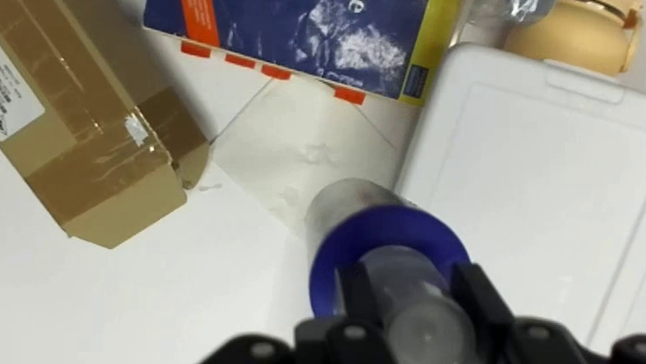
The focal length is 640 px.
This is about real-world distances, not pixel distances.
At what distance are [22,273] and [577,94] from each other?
50.4cm

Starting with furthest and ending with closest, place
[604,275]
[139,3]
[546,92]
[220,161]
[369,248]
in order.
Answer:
[220,161] > [139,3] > [604,275] > [546,92] > [369,248]

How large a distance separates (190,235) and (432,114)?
261 millimetres

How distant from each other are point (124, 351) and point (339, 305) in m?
0.513

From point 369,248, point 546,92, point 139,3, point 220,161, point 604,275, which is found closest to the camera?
point 369,248

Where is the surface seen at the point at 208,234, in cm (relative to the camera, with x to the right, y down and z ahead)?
(-10.8, 5.0, 59.9)

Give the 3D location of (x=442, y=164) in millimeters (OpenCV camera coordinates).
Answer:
(87, -12, 479)

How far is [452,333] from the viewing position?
143 mm

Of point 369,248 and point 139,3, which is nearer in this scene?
point 369,248

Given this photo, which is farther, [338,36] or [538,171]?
[338,36]

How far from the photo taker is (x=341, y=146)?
0.590m

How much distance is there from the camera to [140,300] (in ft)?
1.993

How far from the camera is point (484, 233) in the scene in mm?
495

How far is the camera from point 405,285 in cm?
15.1

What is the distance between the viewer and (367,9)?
525 millimetres

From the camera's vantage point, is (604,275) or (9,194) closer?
(604,275)

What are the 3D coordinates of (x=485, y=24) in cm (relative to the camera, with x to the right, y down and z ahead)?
(12.8, -12.4, 52.6)

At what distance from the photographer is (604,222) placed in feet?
1.630

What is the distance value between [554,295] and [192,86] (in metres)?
0.349

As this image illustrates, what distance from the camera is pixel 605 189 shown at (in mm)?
491

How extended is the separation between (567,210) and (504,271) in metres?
0.065

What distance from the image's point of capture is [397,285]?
0.496 feet

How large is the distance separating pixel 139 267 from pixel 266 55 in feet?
0.775
